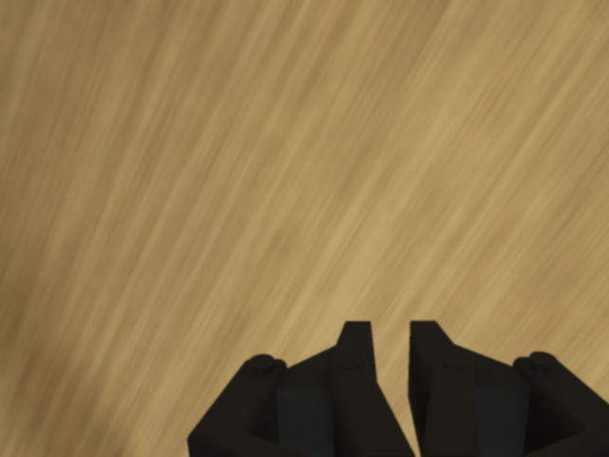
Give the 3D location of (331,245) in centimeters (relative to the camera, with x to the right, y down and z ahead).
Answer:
(1.6, 1.0, 31.0)

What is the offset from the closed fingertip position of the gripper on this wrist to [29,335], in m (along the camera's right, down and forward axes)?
(-0.195, 0.041, 0.235)

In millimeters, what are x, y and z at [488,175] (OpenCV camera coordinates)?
(104, -30, 288)

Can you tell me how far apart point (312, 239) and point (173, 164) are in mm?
90

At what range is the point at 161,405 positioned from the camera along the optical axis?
0.358m

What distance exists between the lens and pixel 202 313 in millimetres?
332

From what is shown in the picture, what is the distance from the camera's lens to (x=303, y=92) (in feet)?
0.922

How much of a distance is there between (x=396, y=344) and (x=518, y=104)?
161 millimetres

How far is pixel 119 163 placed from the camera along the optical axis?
302 mm

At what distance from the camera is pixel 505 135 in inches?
11.03

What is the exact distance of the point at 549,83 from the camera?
26.9 cm

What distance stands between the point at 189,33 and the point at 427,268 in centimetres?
18.7

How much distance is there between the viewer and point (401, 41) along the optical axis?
0.880ft

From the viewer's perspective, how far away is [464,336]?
1.063 ft

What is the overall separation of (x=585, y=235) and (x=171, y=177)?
242mm

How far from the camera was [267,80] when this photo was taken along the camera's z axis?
0.920ft

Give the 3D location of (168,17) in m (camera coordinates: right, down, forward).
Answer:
(-0.070, -0.109, 0.273)

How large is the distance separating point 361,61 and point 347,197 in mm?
75

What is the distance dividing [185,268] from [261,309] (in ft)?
0.173
